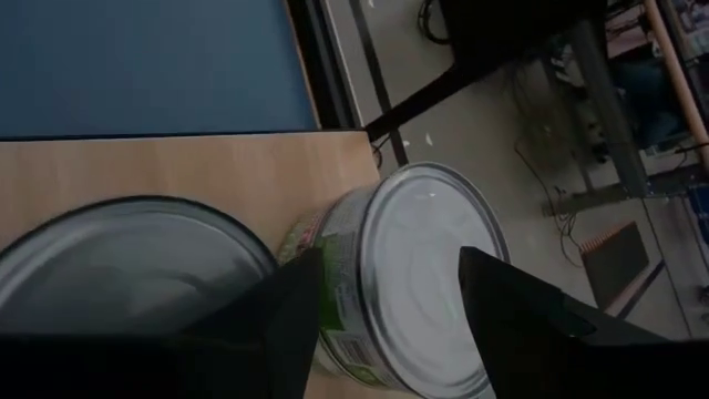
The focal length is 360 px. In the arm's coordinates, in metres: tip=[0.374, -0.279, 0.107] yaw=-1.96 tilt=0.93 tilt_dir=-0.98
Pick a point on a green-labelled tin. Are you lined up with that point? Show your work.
Green-labelled tin: pixel (427, 266)
Where the gripper would land if it went straight down: (381, 266)
Offset right in the image ~ 0.022 m
Offset up in the image ~ 0.002 m
Image right, in the arm's axes = (cos(yaw), sin(yaw)) = (cos(-1.96), sin(-1.96)) = (-0.379, -0.925)
Image up, in the arm's axes = (-sin(yaw), cos(yaw)) = (0.925, -0.379)
Move = offset right * image right + offset up * image up = 0.022 * (-0.379, -0.925) + 0.002 * (0.925, -0.379) = (-0.006, -0.021) m
Goal = tip + move = (0.374, -0.279) + (-0.006, -0.021) = (0.368, -0.300) m
Distance to move = sqrt((-0.006)**2 + (-0.021)**2) = 0.022 m
Lined up (within 0.02 m)? 0.022 >= 0.02, so no
